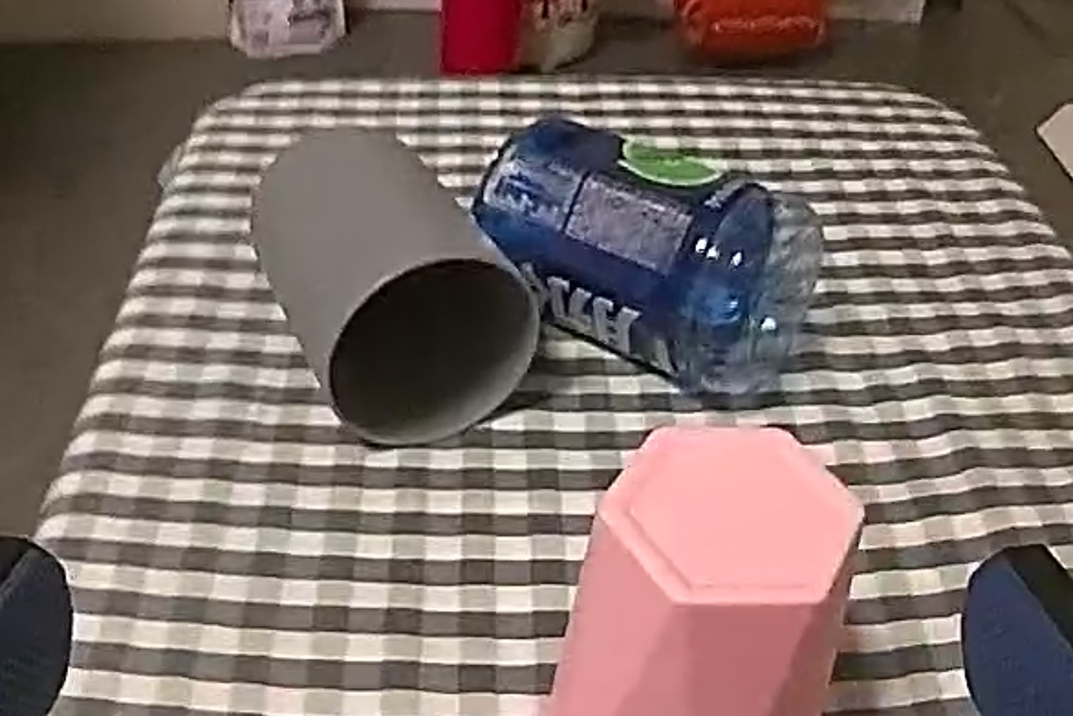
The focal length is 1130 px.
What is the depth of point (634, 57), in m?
1.847
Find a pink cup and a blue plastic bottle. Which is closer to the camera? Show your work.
Pink cup: at (702, 640), depth ≈ 19.8 cm
Blue plastic bottle: at (650, 249), depth ≈ 36.2 cm
Comparison: 19.8 < 36.2
Closer: pink cup
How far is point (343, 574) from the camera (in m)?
0.313
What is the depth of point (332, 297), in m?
0.333
